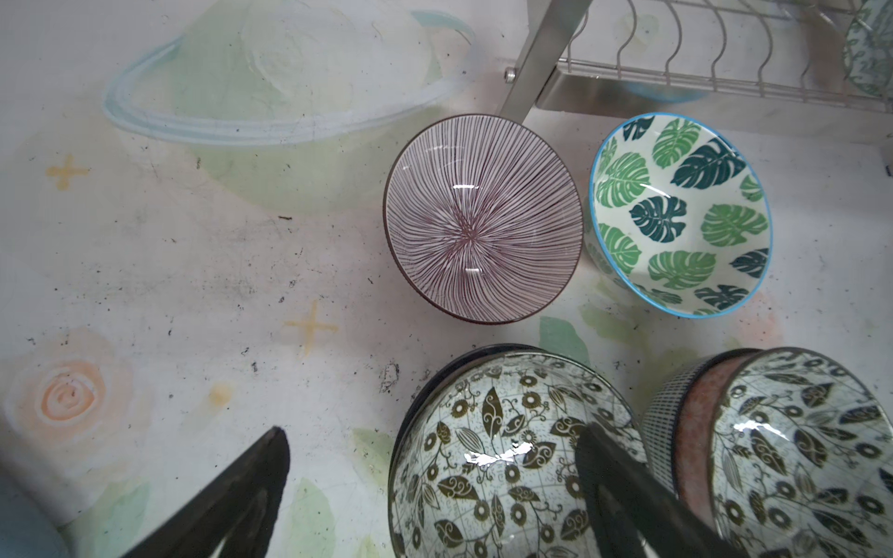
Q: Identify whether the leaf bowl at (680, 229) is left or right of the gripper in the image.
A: right
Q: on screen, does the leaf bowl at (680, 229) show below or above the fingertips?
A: above
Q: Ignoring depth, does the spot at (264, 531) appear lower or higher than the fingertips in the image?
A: lower
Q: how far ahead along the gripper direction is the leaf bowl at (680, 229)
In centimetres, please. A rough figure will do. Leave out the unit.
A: 16
